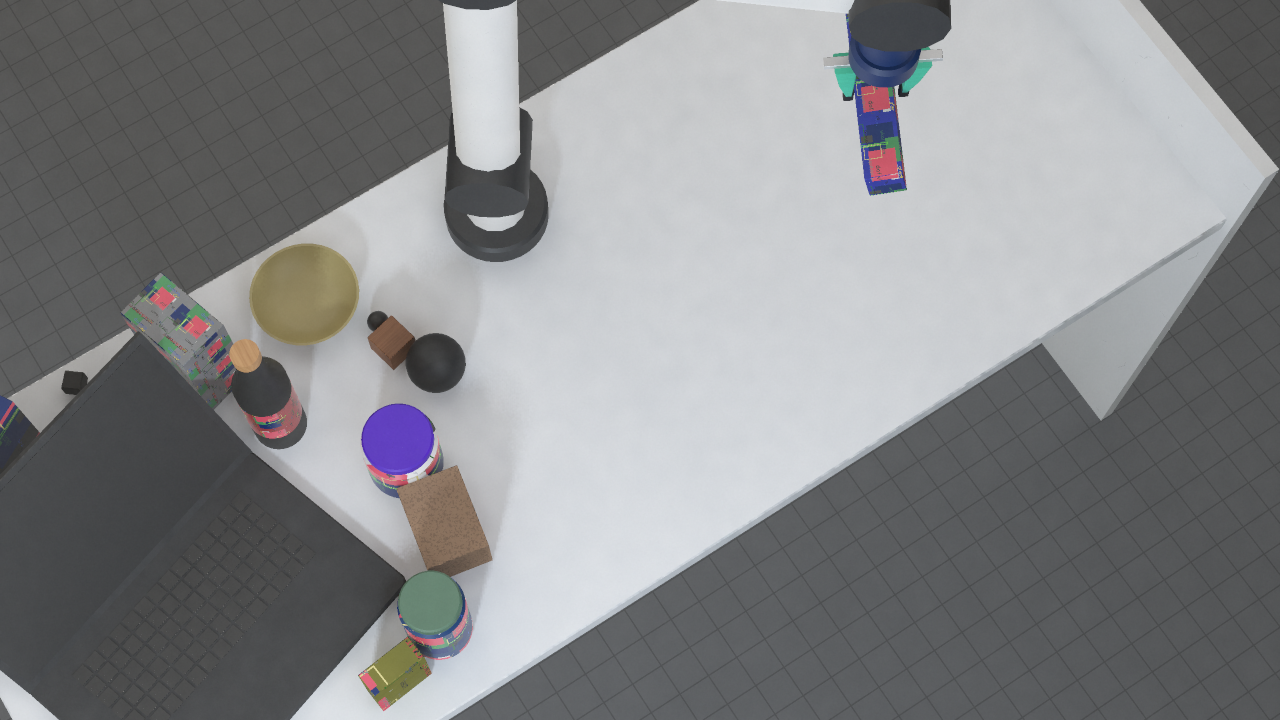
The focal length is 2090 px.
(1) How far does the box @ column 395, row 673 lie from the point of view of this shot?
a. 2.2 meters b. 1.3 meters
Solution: a. 2.2 meters
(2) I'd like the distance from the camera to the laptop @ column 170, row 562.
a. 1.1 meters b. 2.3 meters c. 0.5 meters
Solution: b. 2.3 meters
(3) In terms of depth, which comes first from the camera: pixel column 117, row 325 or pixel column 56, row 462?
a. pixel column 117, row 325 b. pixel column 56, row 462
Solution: b. pixel column 56, row 462
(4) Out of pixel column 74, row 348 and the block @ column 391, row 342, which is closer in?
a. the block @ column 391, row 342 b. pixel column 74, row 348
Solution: a. the block @ column 391, row 342
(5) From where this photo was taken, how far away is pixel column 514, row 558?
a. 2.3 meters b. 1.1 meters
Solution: a. 2.3 meters
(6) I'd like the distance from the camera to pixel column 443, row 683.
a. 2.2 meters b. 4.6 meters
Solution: a. 2.2 meters
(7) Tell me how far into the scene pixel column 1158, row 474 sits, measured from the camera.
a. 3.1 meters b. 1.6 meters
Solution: a. 3.1 meters
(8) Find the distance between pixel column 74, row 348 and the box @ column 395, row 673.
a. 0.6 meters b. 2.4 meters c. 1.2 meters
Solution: c. 1.2 meters
